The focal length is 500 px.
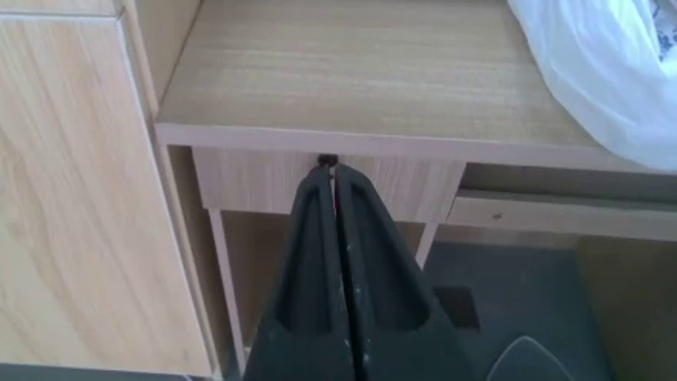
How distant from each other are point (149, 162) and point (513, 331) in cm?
91.5

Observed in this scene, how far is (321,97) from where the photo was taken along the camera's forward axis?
1.760 feet

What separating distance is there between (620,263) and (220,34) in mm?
952

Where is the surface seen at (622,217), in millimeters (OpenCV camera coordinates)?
(334, 33, 629)

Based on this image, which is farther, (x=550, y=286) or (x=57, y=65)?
(x=550, y=286)

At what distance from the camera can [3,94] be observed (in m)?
0.45

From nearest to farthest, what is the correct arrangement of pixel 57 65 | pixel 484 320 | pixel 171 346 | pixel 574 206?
pixel 57 65 < pixel 574 206 < pixel 171 346 < pixel 484 320

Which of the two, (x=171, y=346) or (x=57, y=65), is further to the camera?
(x=171, y=346)

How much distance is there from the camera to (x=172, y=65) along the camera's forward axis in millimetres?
541

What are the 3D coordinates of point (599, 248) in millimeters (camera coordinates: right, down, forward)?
(580, 131, 1181)

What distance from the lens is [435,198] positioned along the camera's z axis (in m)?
0.59

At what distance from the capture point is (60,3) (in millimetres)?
393

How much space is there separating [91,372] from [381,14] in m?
0.86

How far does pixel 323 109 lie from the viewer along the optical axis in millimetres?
524

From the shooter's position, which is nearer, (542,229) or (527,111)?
(527,111)

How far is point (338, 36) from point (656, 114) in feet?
1.10

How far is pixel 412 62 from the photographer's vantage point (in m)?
0.59

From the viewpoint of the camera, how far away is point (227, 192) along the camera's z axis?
0.58m

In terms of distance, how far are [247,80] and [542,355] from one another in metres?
0.91

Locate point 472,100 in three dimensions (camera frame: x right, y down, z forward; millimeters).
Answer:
(141, -95, 554)

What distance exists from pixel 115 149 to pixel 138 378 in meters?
0.63

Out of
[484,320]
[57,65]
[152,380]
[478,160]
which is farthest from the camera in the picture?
[484,320]

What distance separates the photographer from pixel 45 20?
0.40 meters
